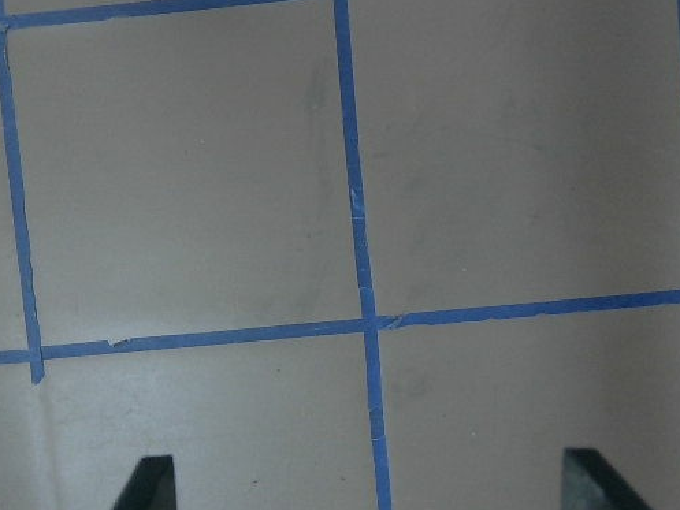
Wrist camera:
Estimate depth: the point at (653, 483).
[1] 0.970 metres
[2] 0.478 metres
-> 2
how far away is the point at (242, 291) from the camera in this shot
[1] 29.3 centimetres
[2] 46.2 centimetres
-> 2
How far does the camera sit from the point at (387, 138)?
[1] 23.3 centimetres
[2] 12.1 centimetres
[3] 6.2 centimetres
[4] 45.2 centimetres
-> 4
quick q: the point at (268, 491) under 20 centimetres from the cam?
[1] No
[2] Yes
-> 1
